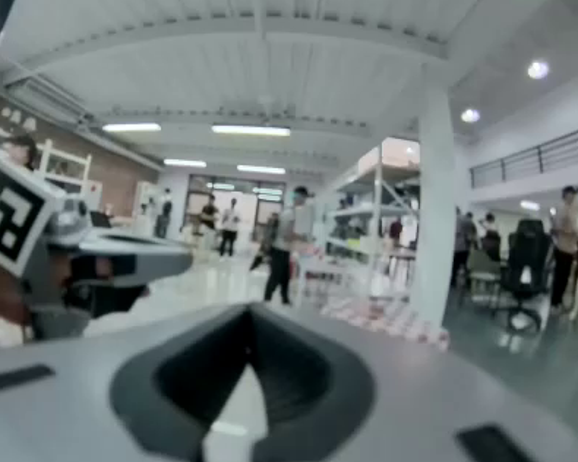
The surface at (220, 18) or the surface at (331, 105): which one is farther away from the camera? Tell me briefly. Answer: The surface at (331, 105).
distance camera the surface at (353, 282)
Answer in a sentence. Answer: Its depth is about 2.56 metres.
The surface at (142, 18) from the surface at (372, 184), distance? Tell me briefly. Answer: About 3.39 metres apart.
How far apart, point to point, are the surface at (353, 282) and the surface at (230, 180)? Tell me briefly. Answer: Close to 3.49 metres.
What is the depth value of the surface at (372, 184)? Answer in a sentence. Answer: That's 3.05 metres.
